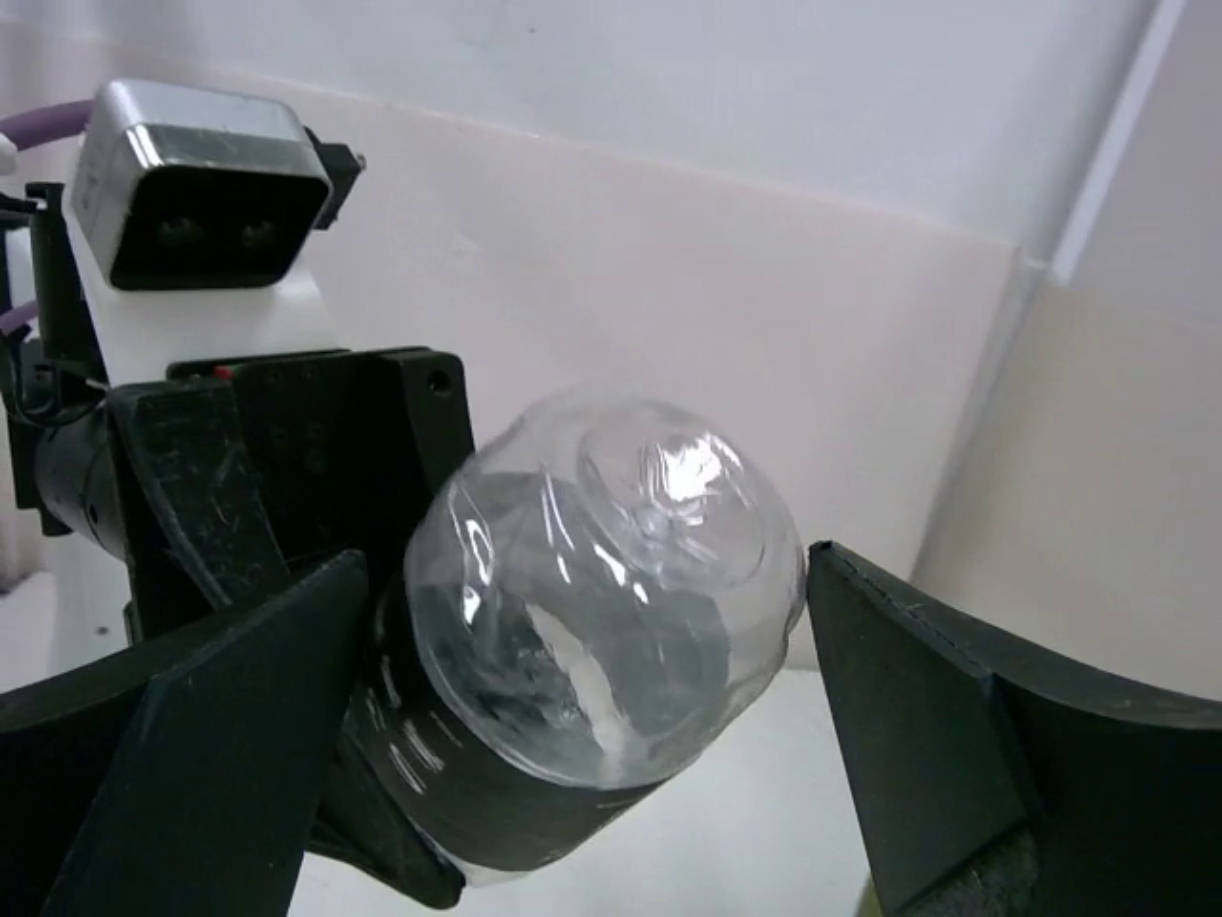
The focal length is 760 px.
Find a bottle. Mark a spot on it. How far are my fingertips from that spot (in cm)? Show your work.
Where the fingertips would meet: at (588, 561), depth ≈ 14.9 cm
Bottle: at (604, 572), depth ≈ 10.5 cm
Forward = object depth − fingertip depth = 10.5 − 14.9 = -4.4 cm
Right of the fingertips ≈ 0.4 cm
Down from the fingertips ≈ -0.4 cm
Straight-line distance = √(forward² + right² + down²) = √((-4.4)² + 0.4² + (-0.4)²) = 4.4 cm
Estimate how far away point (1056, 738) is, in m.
0.07
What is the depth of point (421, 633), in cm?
12.0
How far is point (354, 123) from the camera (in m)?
0.69
